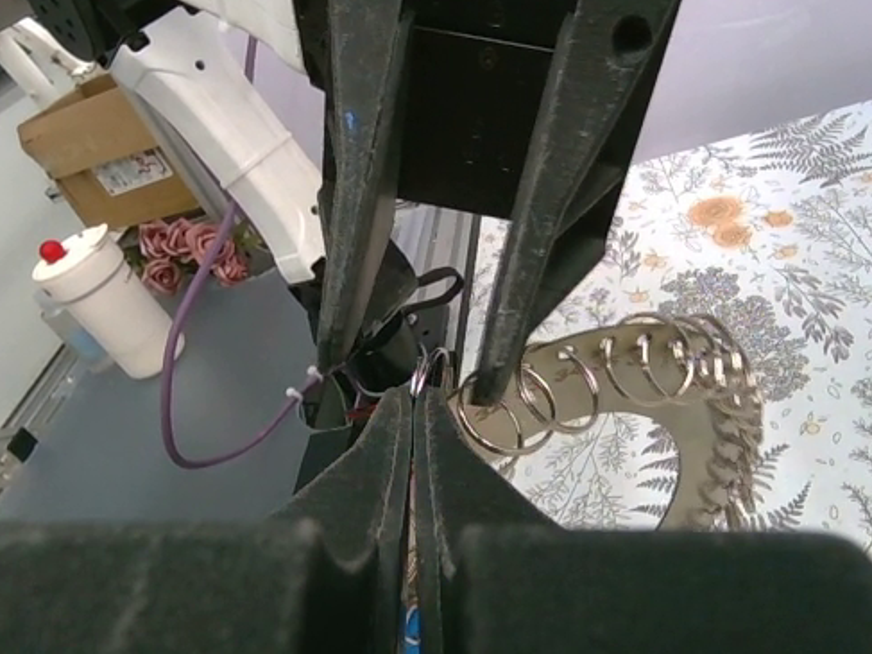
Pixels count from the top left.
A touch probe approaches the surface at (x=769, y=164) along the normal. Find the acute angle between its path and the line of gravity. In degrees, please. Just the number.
0
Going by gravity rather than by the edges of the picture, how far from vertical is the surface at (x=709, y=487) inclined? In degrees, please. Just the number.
14
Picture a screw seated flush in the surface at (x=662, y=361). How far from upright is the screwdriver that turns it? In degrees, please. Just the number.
59
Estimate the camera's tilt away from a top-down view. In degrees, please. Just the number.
54
